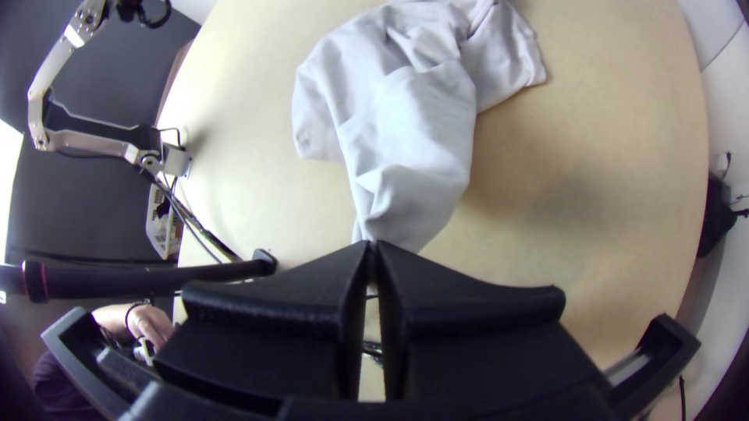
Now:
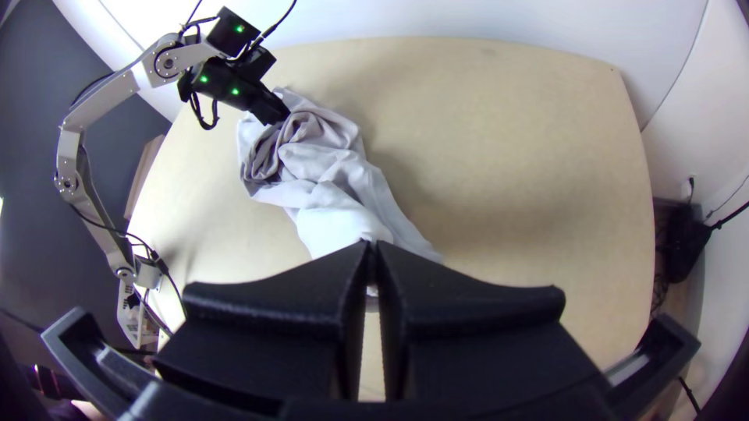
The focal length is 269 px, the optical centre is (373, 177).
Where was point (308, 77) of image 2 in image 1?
out of view
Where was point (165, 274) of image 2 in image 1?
[195, 159]
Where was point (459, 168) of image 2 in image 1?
[531, 37]
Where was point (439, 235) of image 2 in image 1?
[512, 97]
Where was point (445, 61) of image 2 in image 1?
out of view
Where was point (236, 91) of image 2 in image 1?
out of view
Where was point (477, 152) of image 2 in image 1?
[548, 26]
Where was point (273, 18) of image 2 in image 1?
out of view
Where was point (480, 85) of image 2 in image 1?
out of view
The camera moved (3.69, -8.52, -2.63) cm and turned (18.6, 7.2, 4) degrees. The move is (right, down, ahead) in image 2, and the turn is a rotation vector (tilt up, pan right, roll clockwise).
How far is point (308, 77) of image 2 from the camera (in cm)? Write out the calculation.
Same point in image 1: out of view, so can't triangulate
Depth by eye ≈ 55.5 cm
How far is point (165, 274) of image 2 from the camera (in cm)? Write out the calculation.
Same point in image 1: (195, 159)
Lens distortion: too large to triangulate
Depth by eye ≈ 44.0 cm
